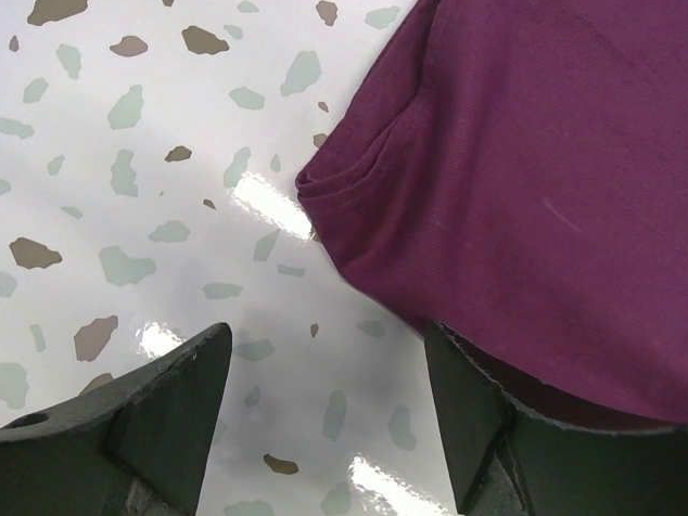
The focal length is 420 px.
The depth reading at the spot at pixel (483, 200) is 16.3 centimeters.
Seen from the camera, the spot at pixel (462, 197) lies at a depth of 16.1 centimeters.
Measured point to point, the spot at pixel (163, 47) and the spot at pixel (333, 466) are 17.9 centimeters apart.
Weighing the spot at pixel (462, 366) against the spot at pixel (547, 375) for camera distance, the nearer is the spot at pixel (462, 366).
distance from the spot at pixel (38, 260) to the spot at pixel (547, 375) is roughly 20.1 centimeters
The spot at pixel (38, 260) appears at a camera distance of 16.2 centimeters.
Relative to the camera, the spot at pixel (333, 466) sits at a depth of 16.2 centimeters.
